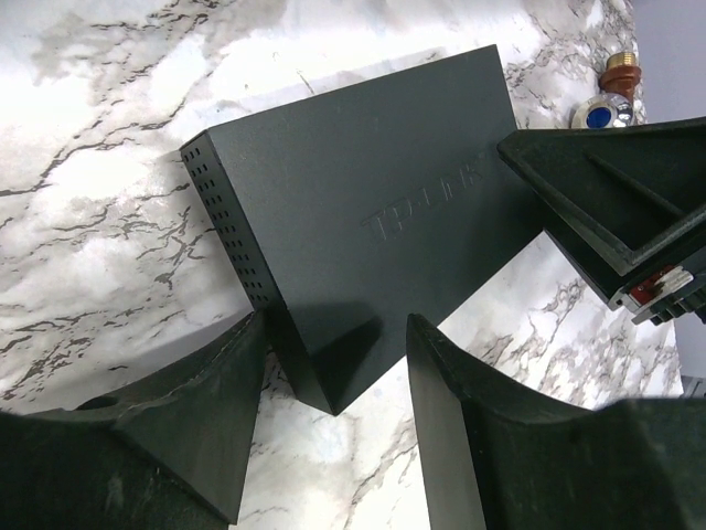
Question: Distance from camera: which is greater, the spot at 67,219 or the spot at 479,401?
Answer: spot at 67,219

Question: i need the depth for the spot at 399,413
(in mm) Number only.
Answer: 200

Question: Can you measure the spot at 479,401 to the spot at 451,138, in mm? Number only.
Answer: 134

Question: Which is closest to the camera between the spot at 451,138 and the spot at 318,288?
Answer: spot at 318,288

